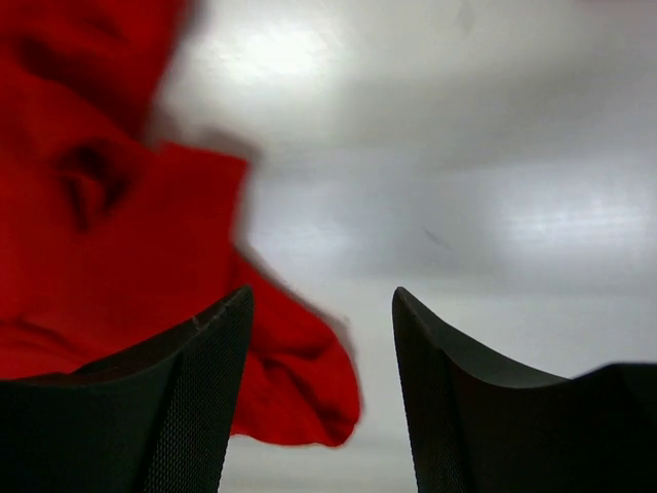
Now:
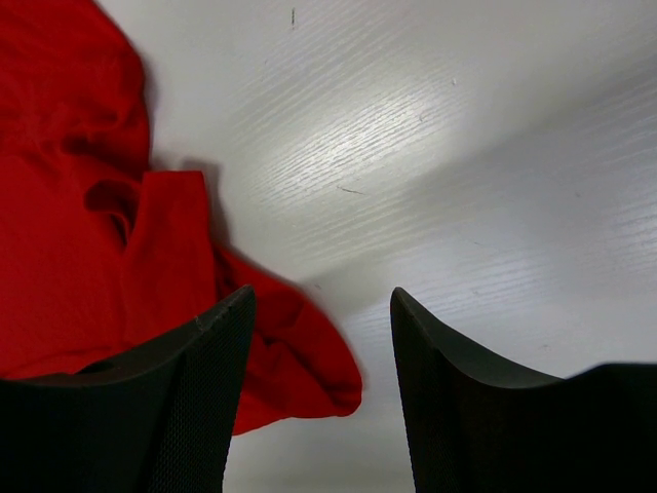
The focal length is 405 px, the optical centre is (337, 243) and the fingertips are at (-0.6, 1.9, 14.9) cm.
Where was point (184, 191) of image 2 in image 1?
[212, 177]
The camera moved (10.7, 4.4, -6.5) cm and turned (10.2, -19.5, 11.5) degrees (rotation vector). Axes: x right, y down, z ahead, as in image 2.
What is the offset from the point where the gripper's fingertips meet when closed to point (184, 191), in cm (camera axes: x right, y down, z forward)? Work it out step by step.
In image 1: (212, 177)
Lens distortion: small
Corrected for the turn = (212, 177) rotated by (-10.2, 19.5, -11.5) degrees = (351, 263)
Parallax in x = 351 - 184 = 167 px
Pixels from centre = 351 - 337 = 14 px
Depth = (focal length × move right - pixels from centre × move ahead) / parallax = (405 × 10.7 - 14 × (-6.5)) / 167 = (4333.5 - (-91)) / 167 = 4424.5 / 167 = 26.5 cm
Right of the camera = (x - centre x) × depth / focal length = (184 - 337) × 26.5 / 405 = -10.0 cm
Down from the camera = (y - centre y) × depth / focal length = (191 - 243) × 26.5 / 405 = -3.4 cm
From the fingertips = (right, down, depth) - fingertips = (-10.0, -3.4, 26.5) - (-0.6, 1.9, 14.9) = (-9.4, -5.3, 11.6) cm
Between the fingers? no
